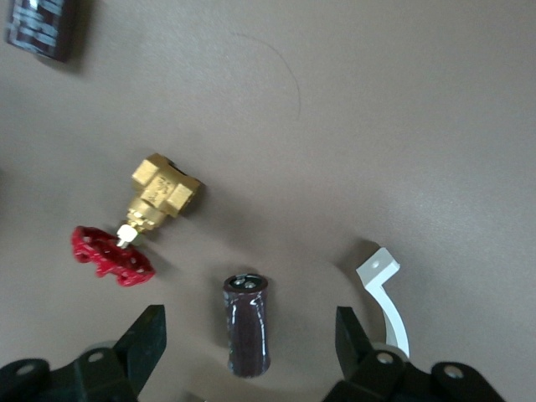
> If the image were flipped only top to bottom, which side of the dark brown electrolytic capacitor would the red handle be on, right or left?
left
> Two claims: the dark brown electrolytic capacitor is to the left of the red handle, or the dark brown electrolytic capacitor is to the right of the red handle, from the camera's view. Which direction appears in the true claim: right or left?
right
